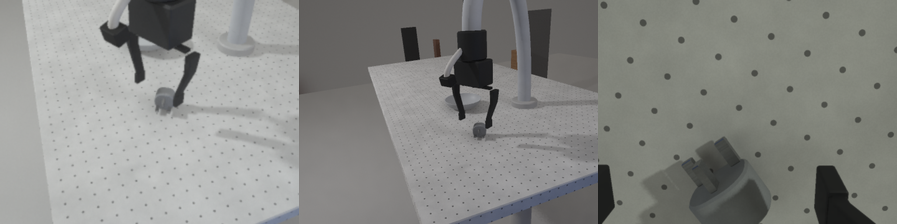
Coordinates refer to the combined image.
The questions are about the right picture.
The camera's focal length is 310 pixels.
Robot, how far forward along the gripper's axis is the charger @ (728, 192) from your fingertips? 0.5 in
